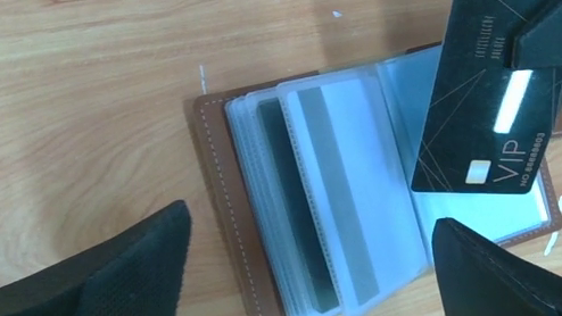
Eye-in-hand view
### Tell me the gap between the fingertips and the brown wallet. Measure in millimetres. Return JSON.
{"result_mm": 67}

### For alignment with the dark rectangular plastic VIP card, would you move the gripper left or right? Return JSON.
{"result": "right"}

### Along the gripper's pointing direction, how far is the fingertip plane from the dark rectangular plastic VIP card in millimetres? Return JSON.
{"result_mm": 56}

